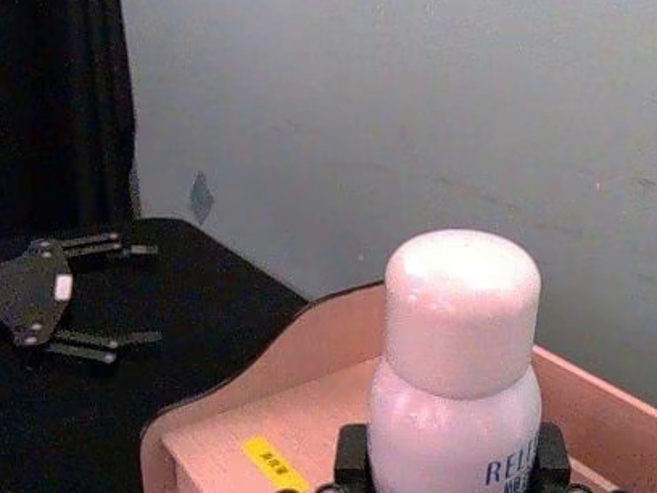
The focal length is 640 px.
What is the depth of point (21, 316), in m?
0.358
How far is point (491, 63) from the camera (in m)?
0.460
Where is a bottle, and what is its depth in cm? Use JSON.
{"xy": [453, 392], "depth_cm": 12.8}
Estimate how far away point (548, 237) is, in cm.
45.5
